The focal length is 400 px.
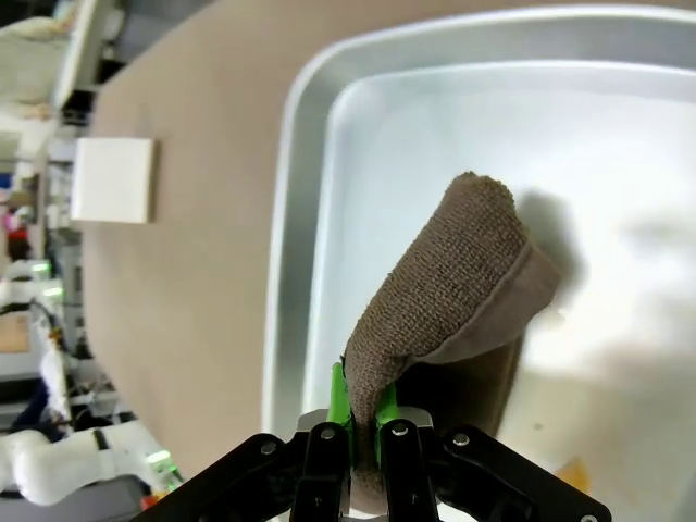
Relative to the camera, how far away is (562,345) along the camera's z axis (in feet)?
0.529

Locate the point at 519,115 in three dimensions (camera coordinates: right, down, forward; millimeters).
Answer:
(86, -75, 166)

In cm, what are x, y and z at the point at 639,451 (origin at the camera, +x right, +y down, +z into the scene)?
(13.6, 8.1, 12.8)

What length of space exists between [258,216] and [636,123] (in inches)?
10.36

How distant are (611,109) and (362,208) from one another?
0.163 m

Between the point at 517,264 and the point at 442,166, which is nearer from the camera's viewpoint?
the point at 517,264

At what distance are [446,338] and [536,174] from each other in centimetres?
10.3

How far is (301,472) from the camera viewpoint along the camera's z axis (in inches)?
3.60

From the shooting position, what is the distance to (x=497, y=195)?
112mm

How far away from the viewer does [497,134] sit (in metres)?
0.177

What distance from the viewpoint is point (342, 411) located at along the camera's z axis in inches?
4.42

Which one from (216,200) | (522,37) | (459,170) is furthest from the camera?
(216,200)

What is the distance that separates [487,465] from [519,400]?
0.117 m

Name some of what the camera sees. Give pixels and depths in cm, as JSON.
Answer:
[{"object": "cloth", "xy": [457, 283], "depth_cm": 10.9}]

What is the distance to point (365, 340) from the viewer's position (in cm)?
11.7

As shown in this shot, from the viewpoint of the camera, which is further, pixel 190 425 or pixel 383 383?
pixel 190 425

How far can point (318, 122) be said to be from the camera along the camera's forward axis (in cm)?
24.2

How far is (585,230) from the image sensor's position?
0.150 meters
